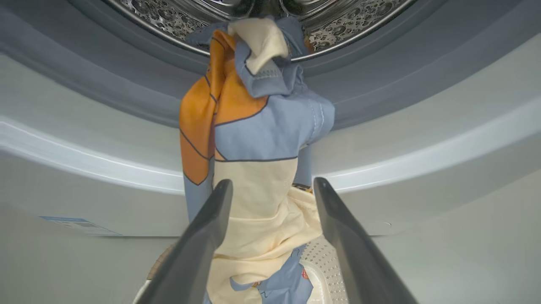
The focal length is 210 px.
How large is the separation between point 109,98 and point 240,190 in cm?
10.5

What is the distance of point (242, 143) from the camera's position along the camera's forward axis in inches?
4.98

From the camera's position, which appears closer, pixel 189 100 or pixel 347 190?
pixel 189 100

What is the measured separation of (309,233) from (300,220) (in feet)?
0.070

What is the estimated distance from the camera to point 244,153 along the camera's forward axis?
0.128m

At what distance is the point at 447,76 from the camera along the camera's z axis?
12.1cm

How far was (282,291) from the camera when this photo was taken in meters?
0.274

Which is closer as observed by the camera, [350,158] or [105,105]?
[105,105]

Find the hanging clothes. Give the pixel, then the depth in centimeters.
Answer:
(258, 148), 12.6 centimeters

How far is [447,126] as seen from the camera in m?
0.154

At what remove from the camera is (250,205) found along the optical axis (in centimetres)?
14.4

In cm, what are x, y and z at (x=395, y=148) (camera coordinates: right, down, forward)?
(10.8, -1.2, 17.8)

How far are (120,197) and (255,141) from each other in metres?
0.175

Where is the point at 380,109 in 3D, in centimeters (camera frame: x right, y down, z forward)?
(7.6, -3.6, 14.3)

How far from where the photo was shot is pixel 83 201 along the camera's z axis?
0.722ft

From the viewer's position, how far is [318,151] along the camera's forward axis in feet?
0.588

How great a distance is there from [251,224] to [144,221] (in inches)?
8.14

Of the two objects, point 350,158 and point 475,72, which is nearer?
point 475,72

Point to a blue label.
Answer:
(80, 226)

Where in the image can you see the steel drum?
[169, 17]
